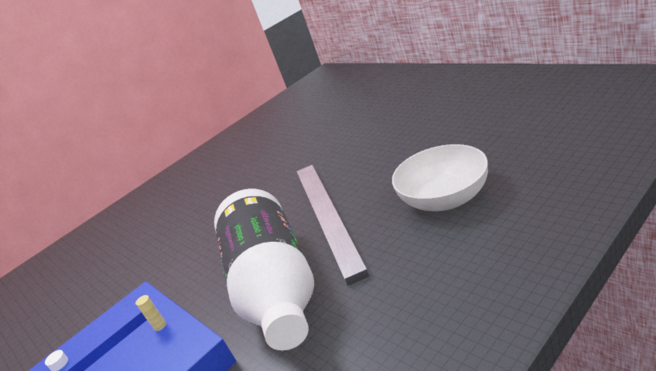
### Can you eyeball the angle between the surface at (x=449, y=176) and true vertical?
about 88°

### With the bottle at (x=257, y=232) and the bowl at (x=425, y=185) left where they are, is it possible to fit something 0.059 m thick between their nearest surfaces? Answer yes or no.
yes

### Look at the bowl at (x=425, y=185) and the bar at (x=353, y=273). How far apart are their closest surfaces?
about 0.056 m

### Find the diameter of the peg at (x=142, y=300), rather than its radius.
about 0.010 m

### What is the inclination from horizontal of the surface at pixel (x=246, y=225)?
about 1°

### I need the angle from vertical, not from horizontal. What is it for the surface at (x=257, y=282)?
about 57°

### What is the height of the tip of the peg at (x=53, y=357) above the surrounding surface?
about 0.008 m

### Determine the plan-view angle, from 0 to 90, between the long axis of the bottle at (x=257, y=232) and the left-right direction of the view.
about 73°

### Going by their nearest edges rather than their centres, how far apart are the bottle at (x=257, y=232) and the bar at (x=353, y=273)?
about 0.026 m

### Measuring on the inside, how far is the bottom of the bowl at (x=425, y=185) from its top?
about 0.024 m

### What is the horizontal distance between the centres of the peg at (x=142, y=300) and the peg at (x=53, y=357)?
about 0.087 m

